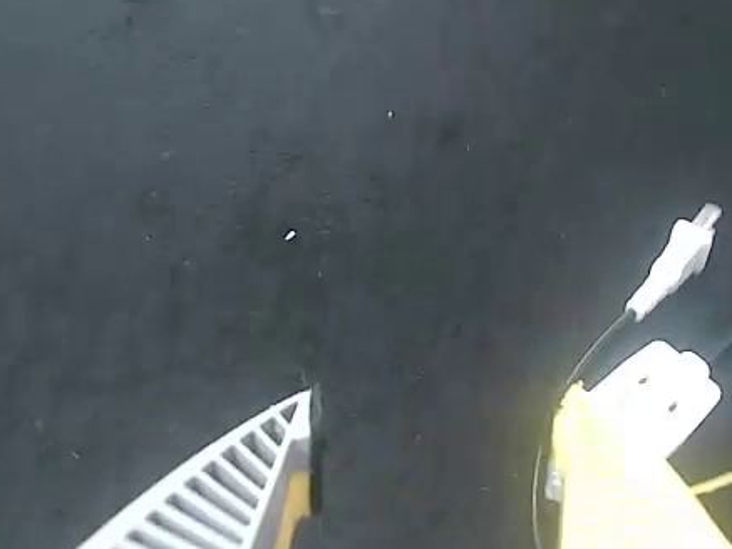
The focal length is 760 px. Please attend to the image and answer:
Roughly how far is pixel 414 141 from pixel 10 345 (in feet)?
0.559

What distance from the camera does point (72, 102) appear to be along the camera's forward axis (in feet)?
1.108

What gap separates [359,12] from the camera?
362 mm

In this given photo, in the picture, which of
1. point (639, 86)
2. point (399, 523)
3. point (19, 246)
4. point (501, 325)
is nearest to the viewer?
point (399, 523)

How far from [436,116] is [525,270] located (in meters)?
0.085

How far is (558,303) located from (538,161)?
6.8cm

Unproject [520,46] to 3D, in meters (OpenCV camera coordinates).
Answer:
(0.070, -0.104, 0.346)

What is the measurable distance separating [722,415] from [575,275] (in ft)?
0.222

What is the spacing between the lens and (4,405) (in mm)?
259

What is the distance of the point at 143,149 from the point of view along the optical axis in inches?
12.60

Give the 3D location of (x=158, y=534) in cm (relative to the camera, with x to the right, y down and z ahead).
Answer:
(-2.4, 3.1, 9.1)

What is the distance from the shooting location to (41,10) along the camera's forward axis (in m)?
0.375

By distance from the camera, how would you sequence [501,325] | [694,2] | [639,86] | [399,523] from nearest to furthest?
[399,523] → [501,325] → [639,86] → [694,2]

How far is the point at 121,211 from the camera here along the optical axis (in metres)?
0.303

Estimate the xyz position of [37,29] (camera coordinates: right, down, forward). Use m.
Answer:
(-0.155, -0.116, 0.368)

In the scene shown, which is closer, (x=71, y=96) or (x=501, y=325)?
(x=501, y=325)

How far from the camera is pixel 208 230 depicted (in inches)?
11.58

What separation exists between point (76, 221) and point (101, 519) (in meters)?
0.119

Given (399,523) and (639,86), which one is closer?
(399,523)

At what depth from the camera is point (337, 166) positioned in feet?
1.016

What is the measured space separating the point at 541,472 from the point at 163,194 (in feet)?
0.585

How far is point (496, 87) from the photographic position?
1.087ft

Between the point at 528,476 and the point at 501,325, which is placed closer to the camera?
the point at 528,476
